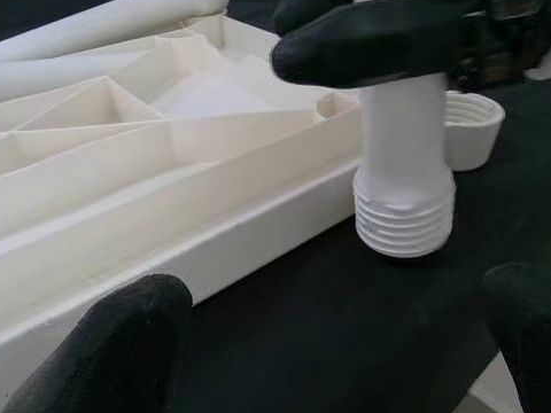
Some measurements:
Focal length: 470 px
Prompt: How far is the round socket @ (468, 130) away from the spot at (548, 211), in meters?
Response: My estimate is 0.075 meters.

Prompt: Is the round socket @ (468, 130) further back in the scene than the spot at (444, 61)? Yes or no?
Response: Yes.

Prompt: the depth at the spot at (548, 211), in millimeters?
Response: The spot at (548, 211) sits about 300 millimeters away.

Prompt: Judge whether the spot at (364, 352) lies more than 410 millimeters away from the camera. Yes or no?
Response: No.

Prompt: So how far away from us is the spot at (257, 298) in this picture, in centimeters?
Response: Around 23.7 centimeters.

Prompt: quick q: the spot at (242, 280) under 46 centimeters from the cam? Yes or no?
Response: Yes.

